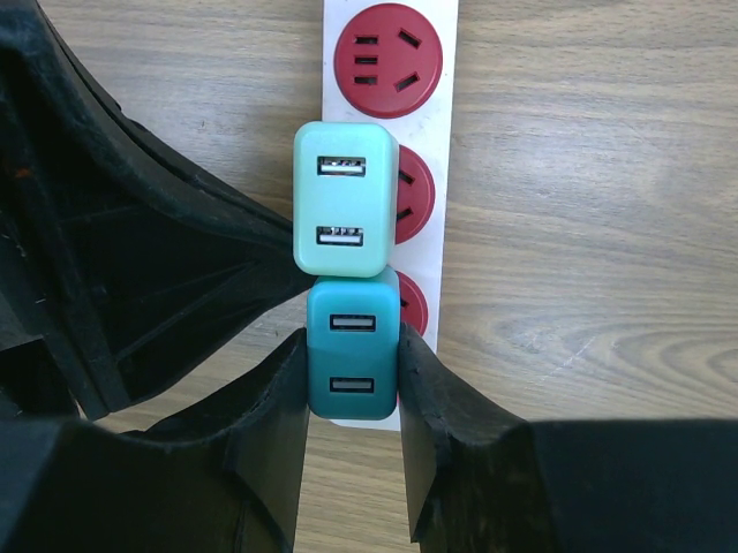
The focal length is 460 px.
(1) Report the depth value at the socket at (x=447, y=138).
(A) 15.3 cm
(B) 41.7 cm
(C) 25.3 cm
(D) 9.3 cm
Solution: A
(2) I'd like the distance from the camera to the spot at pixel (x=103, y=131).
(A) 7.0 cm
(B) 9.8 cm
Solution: A
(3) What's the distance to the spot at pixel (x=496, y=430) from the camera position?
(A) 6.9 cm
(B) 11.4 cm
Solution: A
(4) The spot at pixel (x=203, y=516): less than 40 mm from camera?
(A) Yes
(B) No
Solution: B
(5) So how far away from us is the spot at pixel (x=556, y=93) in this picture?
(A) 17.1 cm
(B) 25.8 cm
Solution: A
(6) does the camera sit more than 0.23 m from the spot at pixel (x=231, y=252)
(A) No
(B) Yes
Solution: A
